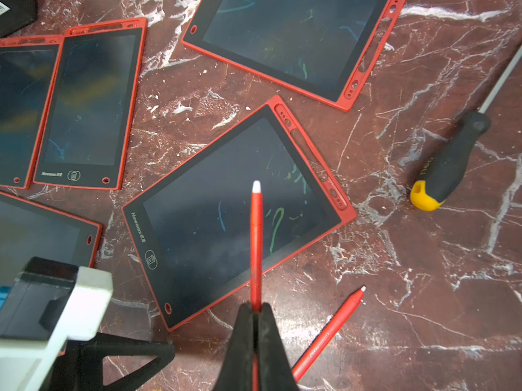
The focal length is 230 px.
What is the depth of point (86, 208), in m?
0.293
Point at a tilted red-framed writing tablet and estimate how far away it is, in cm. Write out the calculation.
Pixel: (237, 213)
Endpoints: (141, 266), (308, 162)
Size in the image = sqrt((308 - 141)^2 + (266 - 162)^2) = 197 px
Actual size ≈ 21.3 cm
Distance from the camera = focal length * actual size / size in the image = 230 * 21.3 / 197 = 24.9 cm
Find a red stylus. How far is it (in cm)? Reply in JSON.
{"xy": [256, 238], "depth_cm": 8.4}
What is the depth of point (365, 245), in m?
0.211
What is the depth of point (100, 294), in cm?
12.9
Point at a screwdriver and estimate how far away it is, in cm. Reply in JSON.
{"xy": [454, 157], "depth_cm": 18.3}
